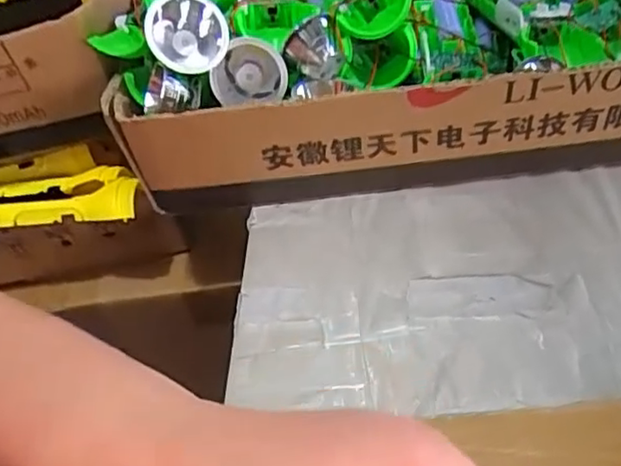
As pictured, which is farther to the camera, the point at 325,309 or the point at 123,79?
the point at 123,79

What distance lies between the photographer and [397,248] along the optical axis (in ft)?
1.18

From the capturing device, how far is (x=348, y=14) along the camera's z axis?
1.354 feet

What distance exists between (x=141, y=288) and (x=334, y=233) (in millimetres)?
193

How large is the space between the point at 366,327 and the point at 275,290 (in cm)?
5.9

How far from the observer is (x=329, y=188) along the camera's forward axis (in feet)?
1.31

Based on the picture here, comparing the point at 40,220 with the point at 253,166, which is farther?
the point at 40,220

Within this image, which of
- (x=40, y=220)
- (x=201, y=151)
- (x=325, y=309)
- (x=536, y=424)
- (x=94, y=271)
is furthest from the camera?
(x=94, y=271)

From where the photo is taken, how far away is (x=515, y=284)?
334 millimetres

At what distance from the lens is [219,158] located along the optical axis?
14.78 inches

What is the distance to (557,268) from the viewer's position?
339 mm

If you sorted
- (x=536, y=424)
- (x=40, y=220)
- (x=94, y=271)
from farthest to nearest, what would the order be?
(x=94, y=271) > (x=40, y=220) > (x=536, y=424)

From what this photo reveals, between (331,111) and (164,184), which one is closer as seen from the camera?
(331,111)

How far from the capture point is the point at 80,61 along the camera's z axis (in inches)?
15.62

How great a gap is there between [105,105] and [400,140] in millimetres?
172

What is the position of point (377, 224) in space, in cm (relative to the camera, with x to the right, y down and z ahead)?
(4.2, -0.5, 37.7)

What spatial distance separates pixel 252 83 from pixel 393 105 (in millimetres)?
96

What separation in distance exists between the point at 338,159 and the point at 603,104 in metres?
0.16

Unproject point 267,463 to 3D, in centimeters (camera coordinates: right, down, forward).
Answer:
(-1.1, 5.9, 15.6)

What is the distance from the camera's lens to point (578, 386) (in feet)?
0.93

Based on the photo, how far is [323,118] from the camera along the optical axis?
35.1 centimetres

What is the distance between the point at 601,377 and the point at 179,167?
0.26 m

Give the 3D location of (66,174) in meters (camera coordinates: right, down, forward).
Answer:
(-0.180, -0.043, 0.480)
